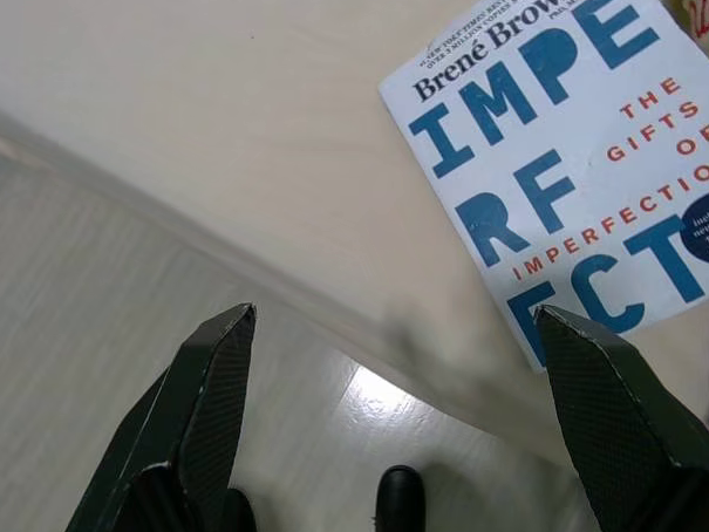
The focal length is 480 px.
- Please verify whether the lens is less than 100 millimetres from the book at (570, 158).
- No.
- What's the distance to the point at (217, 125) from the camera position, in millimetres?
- Around 301 millimetres.
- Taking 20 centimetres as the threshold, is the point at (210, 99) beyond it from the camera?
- Yes.
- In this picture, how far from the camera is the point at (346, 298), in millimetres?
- I'd estimate 251 millimetres.
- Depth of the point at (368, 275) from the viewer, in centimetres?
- 25 centimetres from the camera.
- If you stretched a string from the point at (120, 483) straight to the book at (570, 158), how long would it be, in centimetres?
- That's roughly 21 centimetres.
